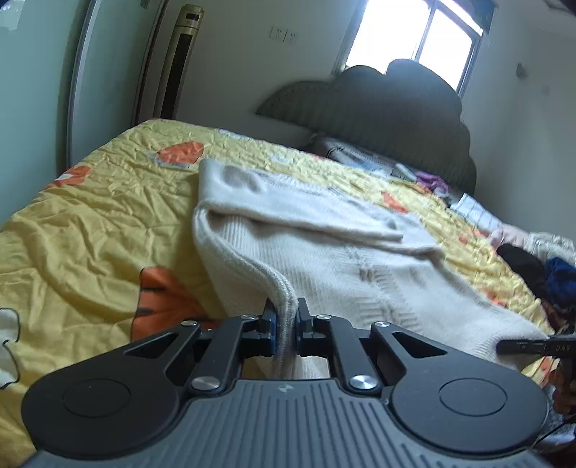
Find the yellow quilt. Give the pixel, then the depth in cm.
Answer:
[89, 234], 24.3 cm

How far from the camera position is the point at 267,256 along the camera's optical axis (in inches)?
12.38

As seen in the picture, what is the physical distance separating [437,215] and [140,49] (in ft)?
5.271

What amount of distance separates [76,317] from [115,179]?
26.4cm

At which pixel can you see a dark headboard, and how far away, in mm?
(377, 118), 1634 mm

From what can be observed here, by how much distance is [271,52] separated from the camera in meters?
1.312

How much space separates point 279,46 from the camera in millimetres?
1300

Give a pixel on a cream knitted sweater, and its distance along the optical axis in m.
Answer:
[324, 259], 0.351 m

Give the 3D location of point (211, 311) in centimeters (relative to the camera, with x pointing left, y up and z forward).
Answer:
(6.6, -6.6, 23.3)

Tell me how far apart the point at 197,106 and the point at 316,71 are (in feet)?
2.472

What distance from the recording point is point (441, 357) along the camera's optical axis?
0.208 ft

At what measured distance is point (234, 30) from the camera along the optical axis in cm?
118.4

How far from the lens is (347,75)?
4.708ft

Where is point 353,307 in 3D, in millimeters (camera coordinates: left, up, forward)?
(-74, -75, 282)

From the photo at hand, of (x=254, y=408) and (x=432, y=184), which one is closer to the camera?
(x=254, y=408)

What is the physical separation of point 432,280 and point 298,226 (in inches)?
9.72

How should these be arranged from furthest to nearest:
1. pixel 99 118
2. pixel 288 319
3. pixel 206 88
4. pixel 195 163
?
pixel 206 88 > pixel 99 118 > pixel 195 163 > pixel 288 319

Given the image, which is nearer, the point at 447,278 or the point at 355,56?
the point at 447,278

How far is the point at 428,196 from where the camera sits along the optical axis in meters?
1.034

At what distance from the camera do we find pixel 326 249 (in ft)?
1.250
